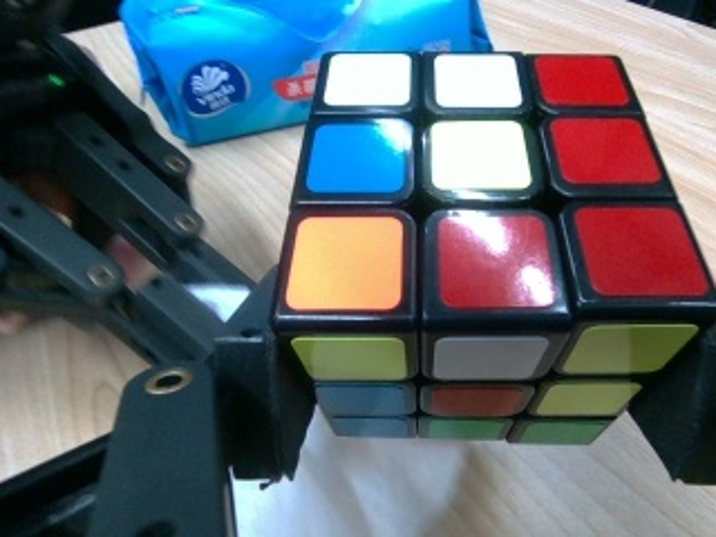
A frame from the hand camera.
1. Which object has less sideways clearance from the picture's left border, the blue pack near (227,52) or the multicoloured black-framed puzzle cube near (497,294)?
the blue pack
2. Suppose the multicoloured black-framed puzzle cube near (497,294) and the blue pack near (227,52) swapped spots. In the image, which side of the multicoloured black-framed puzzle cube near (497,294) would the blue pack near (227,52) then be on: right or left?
right
